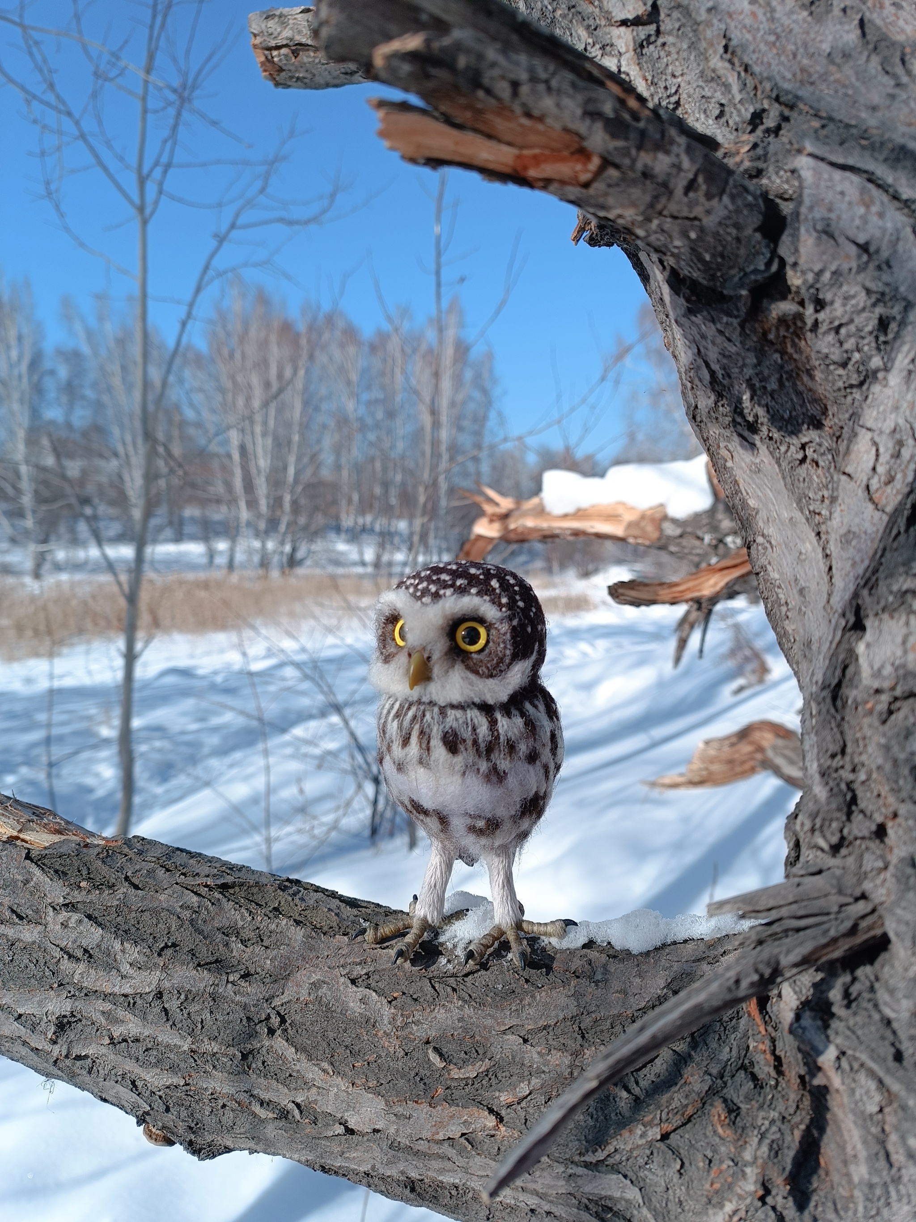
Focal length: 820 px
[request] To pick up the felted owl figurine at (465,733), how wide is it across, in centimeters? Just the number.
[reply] 8.9
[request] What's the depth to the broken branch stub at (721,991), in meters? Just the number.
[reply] 0.255
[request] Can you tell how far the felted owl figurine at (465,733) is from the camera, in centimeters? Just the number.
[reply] 39.9
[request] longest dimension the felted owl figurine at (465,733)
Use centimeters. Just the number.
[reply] 19.7
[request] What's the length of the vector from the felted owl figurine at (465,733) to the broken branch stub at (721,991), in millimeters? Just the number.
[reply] 174
